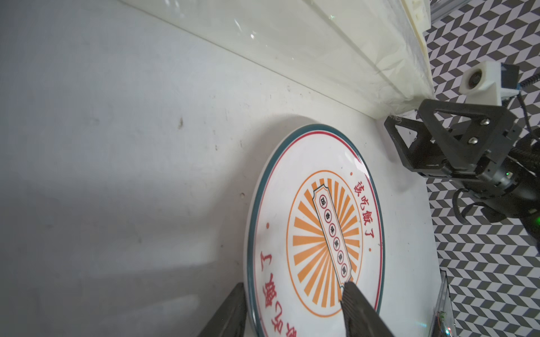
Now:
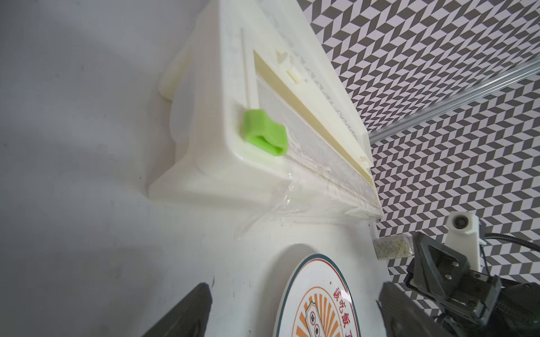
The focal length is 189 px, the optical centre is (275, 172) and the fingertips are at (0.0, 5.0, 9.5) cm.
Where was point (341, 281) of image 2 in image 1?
[364, 172]
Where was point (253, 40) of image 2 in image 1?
out of view
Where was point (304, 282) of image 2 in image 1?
[311, 159]
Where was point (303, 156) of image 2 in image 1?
out of view
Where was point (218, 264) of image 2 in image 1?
[188, 105]
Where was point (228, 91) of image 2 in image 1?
out of view
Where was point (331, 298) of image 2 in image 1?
[351, 191]
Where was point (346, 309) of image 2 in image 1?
[369, 206]
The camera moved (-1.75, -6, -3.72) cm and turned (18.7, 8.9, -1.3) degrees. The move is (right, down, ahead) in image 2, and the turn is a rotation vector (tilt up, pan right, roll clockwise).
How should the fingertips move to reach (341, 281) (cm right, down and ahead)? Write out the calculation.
Same point in image 1: (364, 172)
Lens distortion: small, but non-square pixels can throw off triangulation
Estimated depth ≈ 28.8 cm
Right of the camera ≈ 10.0 cm
Down from the camera ≈ 15.5 cm
From the fingertips = (right, down, depth) − fingertips = (10.0, 15.5, 28.8) − (0.0, 5.0, 9.5) = (10.0, 10.5, 19.3) cm
Is that point where the fingertips would close? no
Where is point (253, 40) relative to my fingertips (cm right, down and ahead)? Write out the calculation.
Same point in image 1: out of view, so can't triangulate
Estimated depth ≈ 11.8 cm
Right of the camera ≈ -1.4 cm
Down from the camera ≈ -7.7 cm
From the fingertips = (right, down, depth) − fingertips = (-1.4, -7.7, 11.8) − (0.0, 5.0, 9.5) = (-1.4, -12.7, 2.3) cm
Is that point where the fingertips would close? no
